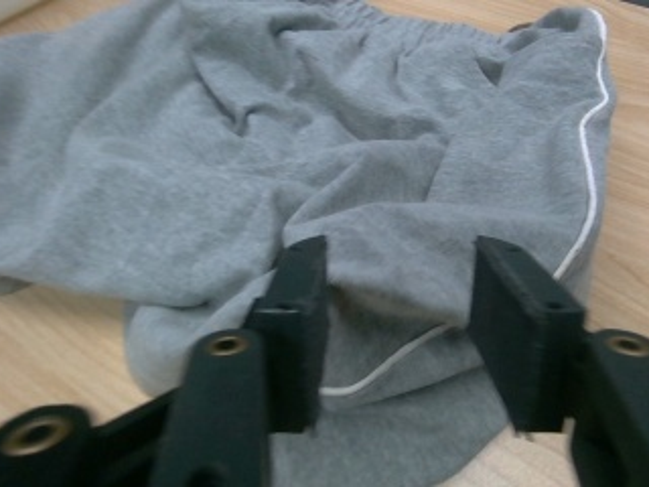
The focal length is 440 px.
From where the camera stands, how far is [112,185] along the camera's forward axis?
0.649 feet

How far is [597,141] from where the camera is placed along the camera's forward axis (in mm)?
175

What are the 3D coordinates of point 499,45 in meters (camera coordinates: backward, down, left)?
(-0.253, -0.118, -0.105)

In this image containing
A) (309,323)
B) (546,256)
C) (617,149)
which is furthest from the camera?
(617,149)

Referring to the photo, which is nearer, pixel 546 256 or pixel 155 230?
pixel 546 256

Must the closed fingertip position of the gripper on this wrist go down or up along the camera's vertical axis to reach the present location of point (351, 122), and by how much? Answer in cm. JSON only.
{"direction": "up", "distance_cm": 7.4}

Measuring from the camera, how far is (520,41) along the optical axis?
24.3 centimetres

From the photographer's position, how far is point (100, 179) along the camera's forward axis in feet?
0.66

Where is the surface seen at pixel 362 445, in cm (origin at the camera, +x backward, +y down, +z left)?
(-16.1, 7.4, -1.4)

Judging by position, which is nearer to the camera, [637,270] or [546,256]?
[546,256]

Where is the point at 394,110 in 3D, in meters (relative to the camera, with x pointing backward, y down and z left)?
(-0.240, -0.073, -0.039)

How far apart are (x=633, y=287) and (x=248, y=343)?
19.7 cm

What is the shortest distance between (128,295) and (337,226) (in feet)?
0.32

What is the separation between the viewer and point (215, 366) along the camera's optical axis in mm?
64

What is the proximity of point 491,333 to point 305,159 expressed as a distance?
0.16 m

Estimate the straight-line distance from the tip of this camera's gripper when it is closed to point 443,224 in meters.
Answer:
0.05

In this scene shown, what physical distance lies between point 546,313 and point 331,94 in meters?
0.21

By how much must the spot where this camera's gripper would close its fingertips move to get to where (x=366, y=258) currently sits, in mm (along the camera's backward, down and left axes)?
(-23, -2, 6)

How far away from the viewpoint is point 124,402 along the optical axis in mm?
186

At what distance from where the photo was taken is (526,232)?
0.15m

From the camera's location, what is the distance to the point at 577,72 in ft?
0.66

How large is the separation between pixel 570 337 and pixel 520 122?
0.526ft

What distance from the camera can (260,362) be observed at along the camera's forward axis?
2.56 inches

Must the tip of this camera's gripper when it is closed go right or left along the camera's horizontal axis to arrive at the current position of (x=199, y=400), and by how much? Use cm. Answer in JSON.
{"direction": "left", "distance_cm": 3.5}

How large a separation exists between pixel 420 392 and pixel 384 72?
18.8 cm

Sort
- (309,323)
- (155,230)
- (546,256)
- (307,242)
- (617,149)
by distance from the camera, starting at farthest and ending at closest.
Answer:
(617,149) → (155,230) → (546,256) → (307,242) → (309,323)

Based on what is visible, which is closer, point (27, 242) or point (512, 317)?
point (512, 317)
